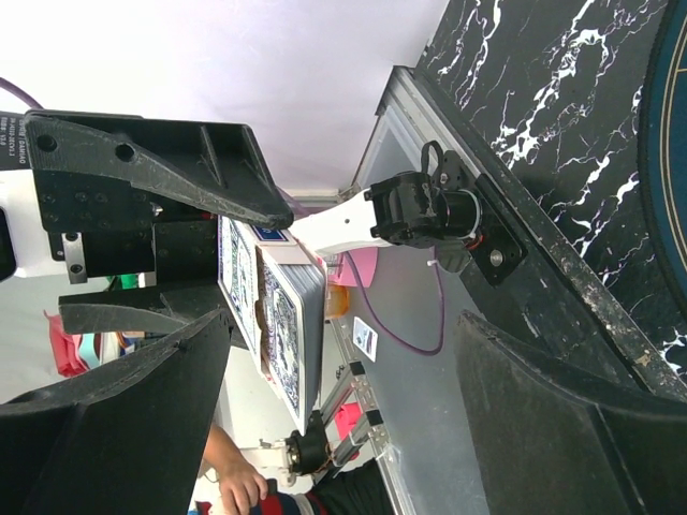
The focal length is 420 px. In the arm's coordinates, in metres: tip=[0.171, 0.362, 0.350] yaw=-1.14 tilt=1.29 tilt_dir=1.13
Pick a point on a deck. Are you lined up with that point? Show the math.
Deck: pixel (274, 311)
Spot straight below the gripper: (339, 317)
Offset right in the image ≈ -0.025 m
Offset up in the image ≈ 0.000 m
Image right, in the arm's axes = (cos(yaw), sin(yaw)) = (cos(-1.14), sin(-1.14)) = (0.418, -0.909)
Image up, in the arm's axes = (-sin(yaw), cos(yaw)) = (0.909, 0.418)
Move = offset right × image right + offset up × image up = -0.025 × (0.418, -0.909) + 0.000 × (0.909, 0.418) = (-0.010, 0.023) m
New position = tip + move = (0.171, 0.362) + (-0.010, 0.023) = (0.161, 0.385) m
Distance to move = √((-0.010)² + 0.023²) = 0.025 m
Lined up (within 0.02 m)? 0.025 ≥ 0.02, so no
